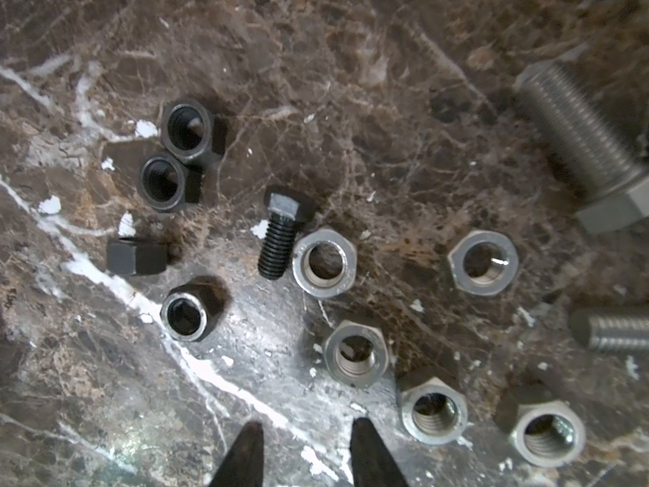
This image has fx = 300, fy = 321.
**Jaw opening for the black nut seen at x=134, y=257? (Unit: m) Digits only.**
0.012

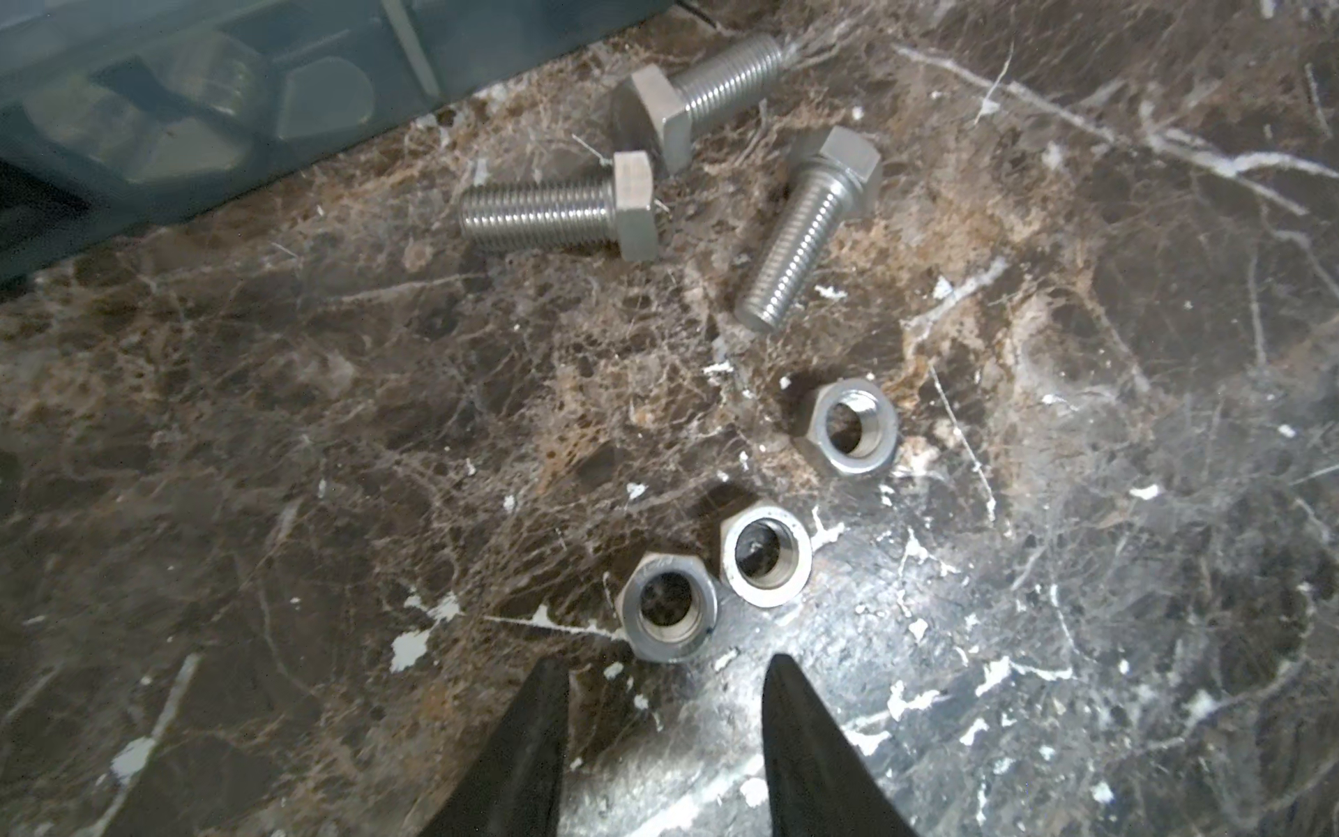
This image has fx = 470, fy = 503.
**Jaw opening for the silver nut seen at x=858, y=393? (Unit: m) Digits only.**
0.026

